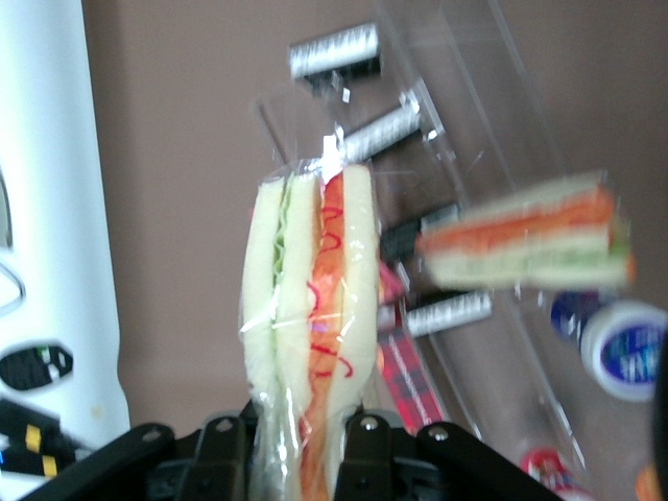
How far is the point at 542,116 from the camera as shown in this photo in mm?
443

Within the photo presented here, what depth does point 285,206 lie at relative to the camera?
161 mm

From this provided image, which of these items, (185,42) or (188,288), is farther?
(188,288)

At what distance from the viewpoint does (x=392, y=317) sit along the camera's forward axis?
41.2cm

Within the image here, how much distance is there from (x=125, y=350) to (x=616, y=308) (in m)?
0.597

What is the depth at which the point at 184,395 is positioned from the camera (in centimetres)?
57.9

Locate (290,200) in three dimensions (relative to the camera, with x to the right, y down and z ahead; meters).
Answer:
(-0.019, -0.020, 0.162)

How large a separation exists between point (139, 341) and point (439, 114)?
1.666 feet

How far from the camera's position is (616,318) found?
0.249 m

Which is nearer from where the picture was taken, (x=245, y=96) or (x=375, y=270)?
(x=375, y=270)

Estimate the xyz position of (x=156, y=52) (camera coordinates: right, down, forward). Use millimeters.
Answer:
(-227, -247, 496)

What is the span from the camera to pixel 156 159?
1.713 ft

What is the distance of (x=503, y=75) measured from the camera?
0.441m

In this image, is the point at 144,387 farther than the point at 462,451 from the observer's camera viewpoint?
Yes

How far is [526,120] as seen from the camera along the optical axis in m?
0.446

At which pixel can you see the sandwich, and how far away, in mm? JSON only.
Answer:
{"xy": [309, 344], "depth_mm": 130}

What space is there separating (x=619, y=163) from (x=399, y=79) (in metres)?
0.261

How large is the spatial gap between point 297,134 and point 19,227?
1.254 ft
